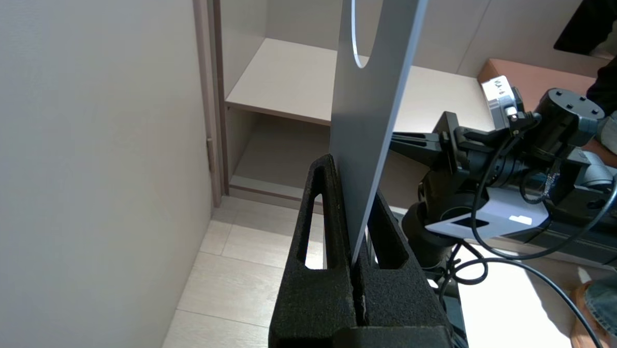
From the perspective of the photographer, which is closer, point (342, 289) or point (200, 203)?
point (342, 289)

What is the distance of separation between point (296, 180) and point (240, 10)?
64.0 cm

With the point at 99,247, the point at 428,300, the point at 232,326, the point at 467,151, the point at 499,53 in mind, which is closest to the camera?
the point at 428,300

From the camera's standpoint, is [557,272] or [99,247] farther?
[557,272]

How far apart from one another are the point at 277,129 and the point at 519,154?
127.5 cm

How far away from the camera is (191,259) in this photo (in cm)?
102.0

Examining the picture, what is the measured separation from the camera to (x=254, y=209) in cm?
125.6

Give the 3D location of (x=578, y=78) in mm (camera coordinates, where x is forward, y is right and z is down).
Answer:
(1290, 1030, -363)

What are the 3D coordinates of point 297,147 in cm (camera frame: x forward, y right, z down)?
(148.4, -5.1, -11.7)

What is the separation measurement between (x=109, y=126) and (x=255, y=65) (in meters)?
0.739

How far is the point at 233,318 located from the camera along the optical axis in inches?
38.31

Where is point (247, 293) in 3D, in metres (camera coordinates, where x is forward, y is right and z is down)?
(1.035, -0.189, 0.369)

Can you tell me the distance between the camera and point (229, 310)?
0.985m

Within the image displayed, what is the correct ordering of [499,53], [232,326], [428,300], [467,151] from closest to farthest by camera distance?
[428,300], [467,151], [232,326], [499,53]

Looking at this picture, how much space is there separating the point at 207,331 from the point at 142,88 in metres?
0.680

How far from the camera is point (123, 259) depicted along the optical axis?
615 millimetres

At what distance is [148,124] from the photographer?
0.632m

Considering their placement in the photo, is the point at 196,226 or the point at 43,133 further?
the point at 196,226

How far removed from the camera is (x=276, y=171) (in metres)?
1.358

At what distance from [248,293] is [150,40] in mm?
752

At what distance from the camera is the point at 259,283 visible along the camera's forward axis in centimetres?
106.5

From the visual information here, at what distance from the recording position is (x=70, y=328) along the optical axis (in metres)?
0.490

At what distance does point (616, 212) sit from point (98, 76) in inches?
24.90
